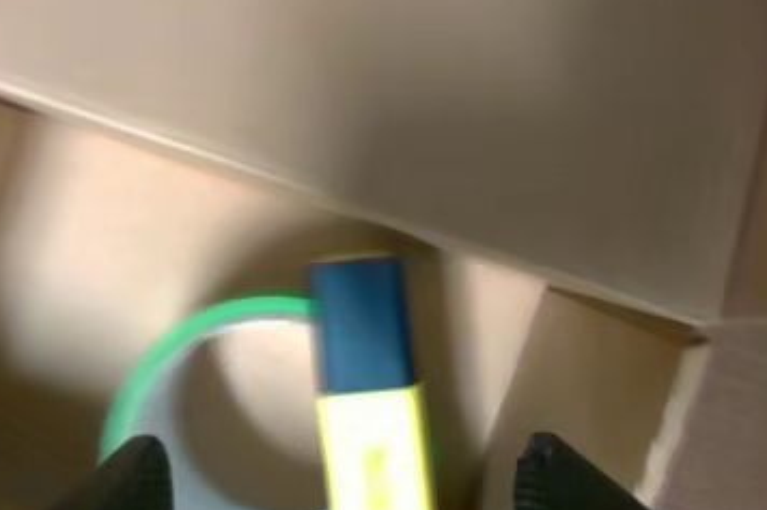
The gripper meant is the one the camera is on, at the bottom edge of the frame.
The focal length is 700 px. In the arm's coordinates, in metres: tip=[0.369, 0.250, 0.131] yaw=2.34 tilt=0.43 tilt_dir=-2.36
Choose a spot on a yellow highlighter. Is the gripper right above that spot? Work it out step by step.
Yellow highlighter: at (371, 412)
Where the gripper would land: (340, 381)
Error right in the picture ≈ 0.008 m
Error up in the picture ≈ -0.008 m
Picture right, in the arm's axes = (cos(yaw), sin(yaw)) = (cos(2.34), sin(2.34)) = (-0.696, 0.718)
Picture up, in the arm's axes = (-sin(yaw), cos(yaw)) = (-0.718, -0.696)
Move = error right × picture right + error up × picture up = 0.008 × (-0.696, 0.718) + (-0.008) × (-0.718, -0.696) = (0.000, 0.011) m
Goal = tip + move = (0.369, 0.250) + (0.000, 0.011) = (0.369, 0.261) m
Distance to move = √(0.000² + 0.011²) = 0.011 m
Lined up (within 0.02 m)? 0.011 < 0.02, so yes
